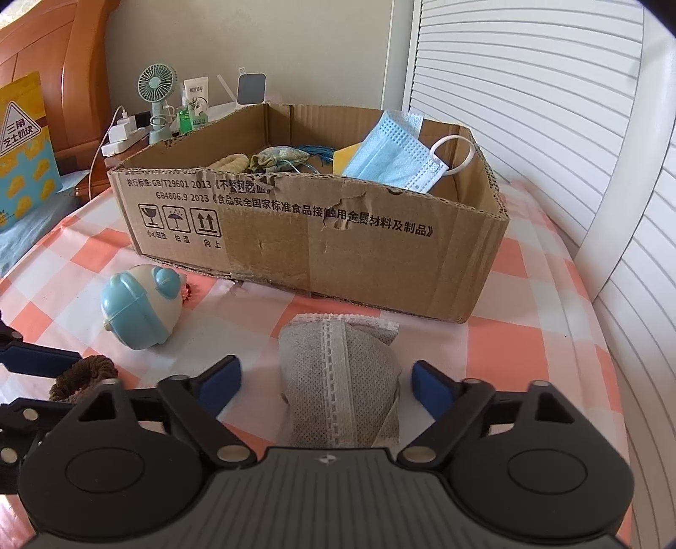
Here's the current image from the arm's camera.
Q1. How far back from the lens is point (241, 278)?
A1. About 19.7 cm.

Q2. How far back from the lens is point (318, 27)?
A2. About 64.4 cm.

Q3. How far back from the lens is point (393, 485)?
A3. About 5.0 cm.

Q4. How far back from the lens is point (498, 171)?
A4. About 43.4 cm.

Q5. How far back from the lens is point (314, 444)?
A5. About 11.5 cm.

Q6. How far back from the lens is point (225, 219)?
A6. About 16.8 cm.

